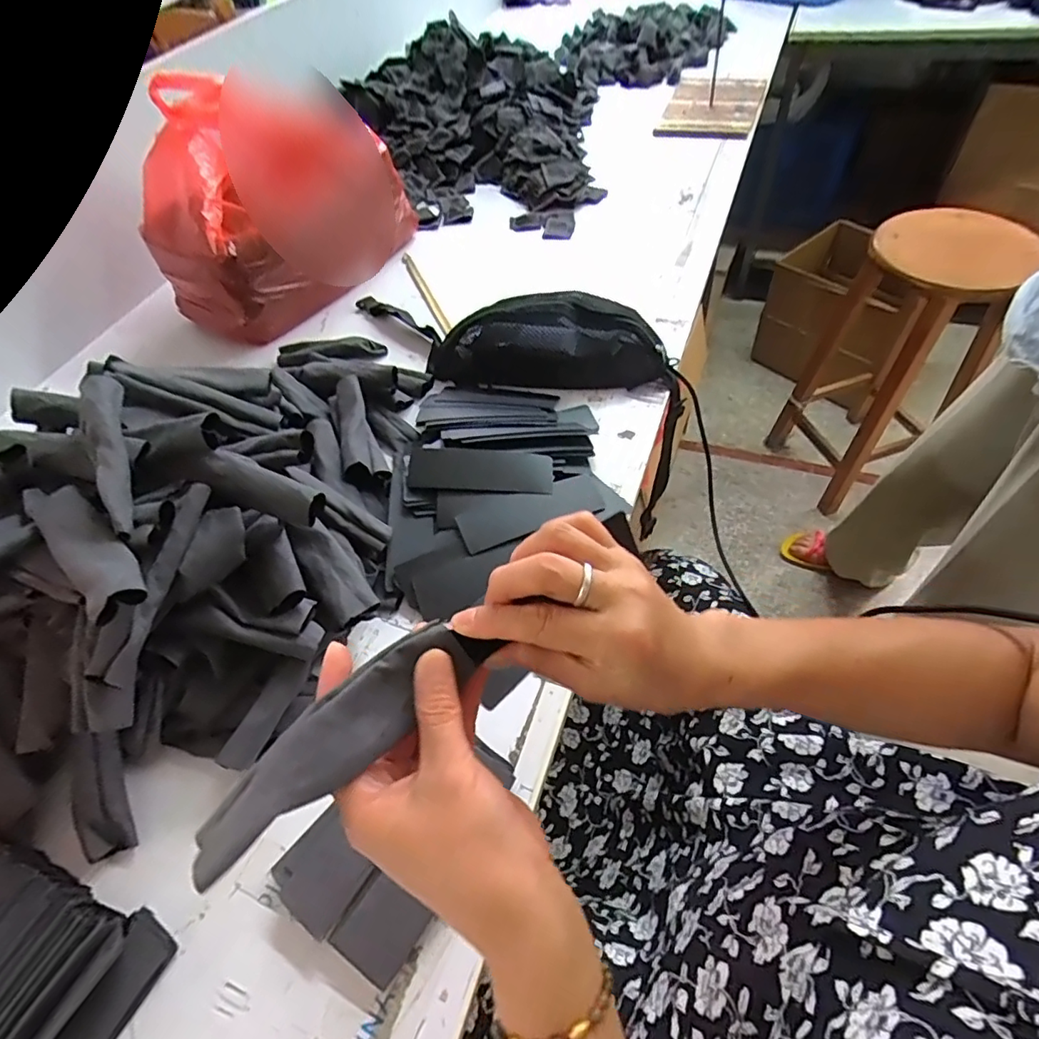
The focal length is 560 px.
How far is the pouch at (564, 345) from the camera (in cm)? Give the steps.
Opposite edges: (429, 357), (670, 359)
Actual span ≈ 29.4 cm
Span in the image = sqrt((670 - 429)^2 + (359 - 357)^2) = 241 px
Depth = focal length * actual span / span in the image = 560 * 29.4 / 241 = 68.3 cm
